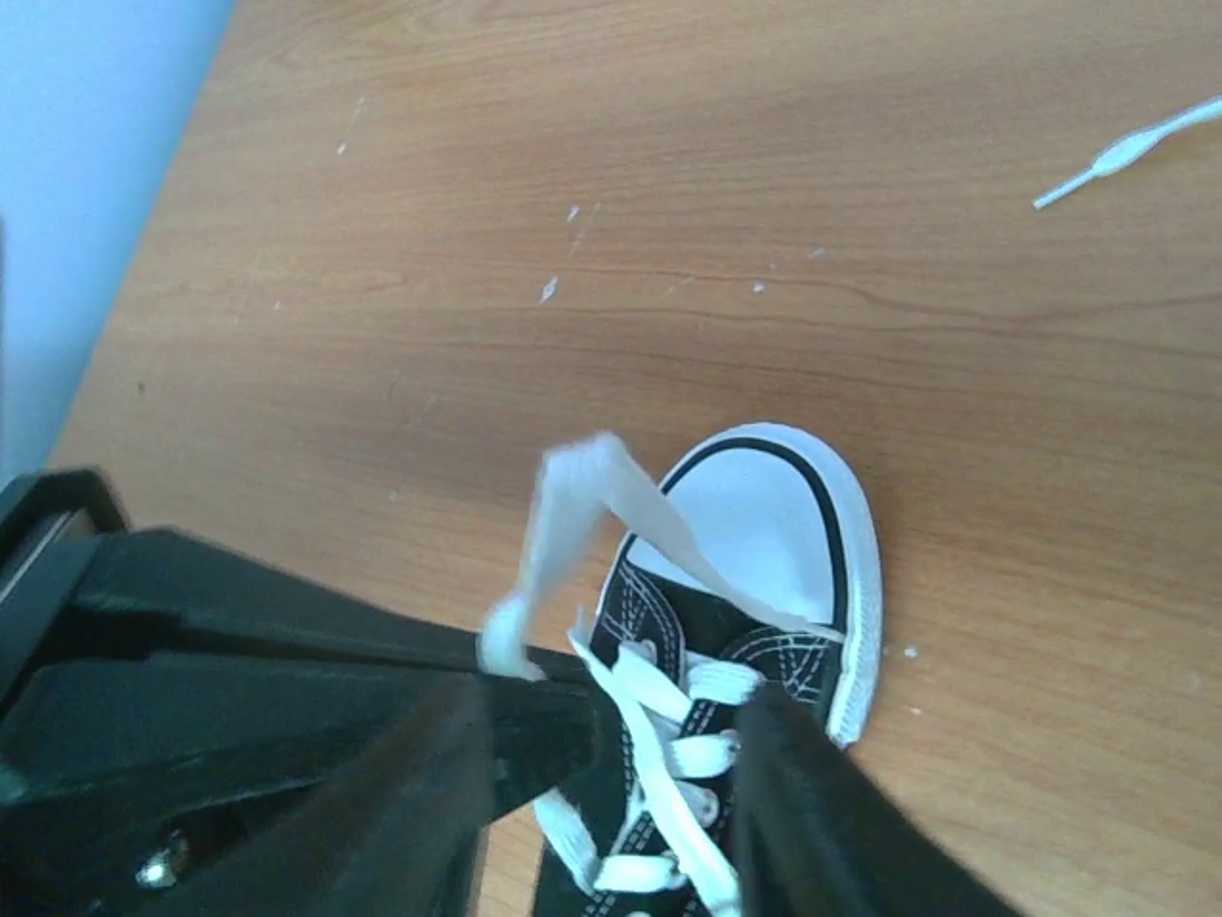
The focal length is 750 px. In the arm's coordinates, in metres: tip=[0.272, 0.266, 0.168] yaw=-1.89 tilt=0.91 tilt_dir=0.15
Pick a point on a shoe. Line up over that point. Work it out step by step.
Shoe: at (745, 581)
Spot straight below the gripper: (876, 719)
Offset right in the picture ≈ -0.026 m
Offset up in the picture ≈ 0.037 m
Picture right, in the arm's axes = (cos(yaw), sin(yaw)) = (cos(-1.89), sin(-1.89)) = (-0.314, -0.949)
Picture up, in the arm's axes = (-sin(yaw), cos(yaw)) = (0.949, -0.314)
Move = offset right * picture right + offset up * picture up = -0.026 * (-0.314, -0.949) + 0.037 * (0.949, -0.314) = (0.043, 0.013) m
Target = tip + move = (0.272, 0.266) + (0.043, 0.013) = (0.315, 0.279) m
Distance to move = sqrt(0.043^2 + 0.013^2) = 0.045 m
Lined up before moving (within 0.02 m)? 0.045 >= 0.02, so no
